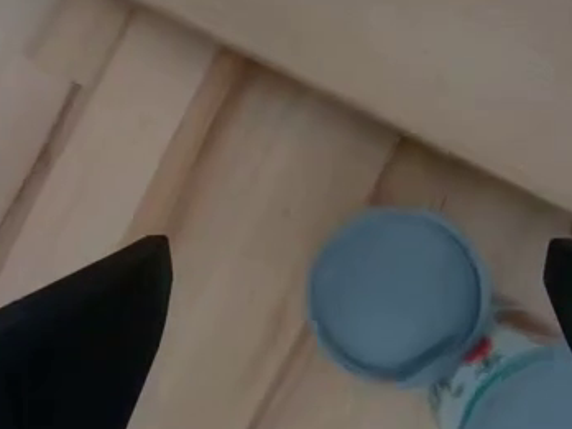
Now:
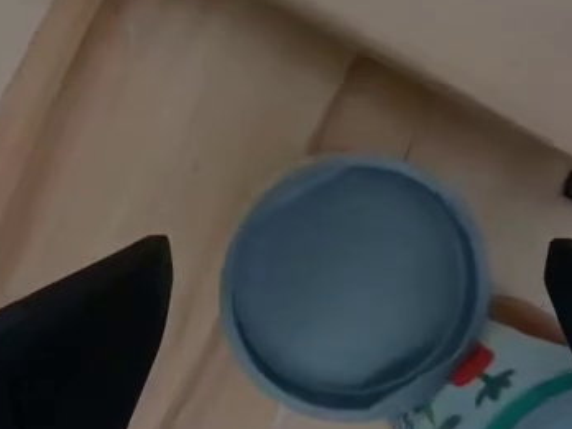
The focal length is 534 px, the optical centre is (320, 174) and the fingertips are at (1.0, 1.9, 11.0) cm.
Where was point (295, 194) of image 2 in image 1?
[352, 235]
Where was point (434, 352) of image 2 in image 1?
[454, 342]
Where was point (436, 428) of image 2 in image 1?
[452, 393]
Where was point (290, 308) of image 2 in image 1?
[354, 310]
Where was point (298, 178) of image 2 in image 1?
[357, 222]
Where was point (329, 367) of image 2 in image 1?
[381, 351]
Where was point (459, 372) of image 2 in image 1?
[469, 355]
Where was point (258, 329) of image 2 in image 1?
[333, 324]
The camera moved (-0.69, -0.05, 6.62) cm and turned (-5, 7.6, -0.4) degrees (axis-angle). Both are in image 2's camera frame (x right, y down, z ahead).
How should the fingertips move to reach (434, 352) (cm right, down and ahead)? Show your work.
Match in image 1: (454, 342)
Lens distortion: small
Corrected for the turn = (454, 342) rotated by (5, -7.6, 0.4) degrees = (378, 289)
Parallax in y = 289 - 352 = -63 px
Pixels from centre = 289 - 174 = 115 px
Depth = (focal length · move down - pixels from centre · move ahead) / parallax = (534 · (-0.05) - 115 · 6.62) / (-63) = (-26.7 - 761.3) / (-63) = -788 / (-63) = 12.5 cm
Right of the camera = (x - centre x) · depth / focal length = (434 - 320) · 12.5 / 534 = 2.7 cm
Down from the camera = (y - centre y) · depth / focal length = (352 - 174) · 12.5 / 534 = 4.2 cm
Offset = (right, down, depth) - fingertips = (2.7, 4.2, 12.5) - (1.0, 1.9, 11.0) = (1.7, 2.3, 1.5) cm
Between the fingers? no
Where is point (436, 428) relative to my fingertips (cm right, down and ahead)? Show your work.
Match in image 1: (452, 393)
Lens distortion: small
Corrected for the turn = (452, 393) rotated by (5, -7.6, 0.4) degrees = (375, 337)
Parallax in y = 337 - 428 = -91 px
Pixels from centre = 337 - 174 = 163 px
Depth = (focal length · move down - pixels from centre · move ahead) / parallax = (534 · (-0.05) - 163 · 6.62) / (-91) = (-26.7 - 1079.06) / (-91) = -1105.76 / (-91) = 12.2 cm
Right of the camera = (x - centre x) · depth / focal length = (436 - 320) · 12.2 / 534 = 2.7 cm
Down from the camera = (y - centre y) · depth / focal length = (428 - 174) · 12.2 / 534 = 5.8 cm
Offset = (right, down, depth) - fingertips = (2.7, 5.8, 12.2) - (1.0, 1.9, 11.0) = (1.7, 3.9, 1.2) cm
Between the fingers? no
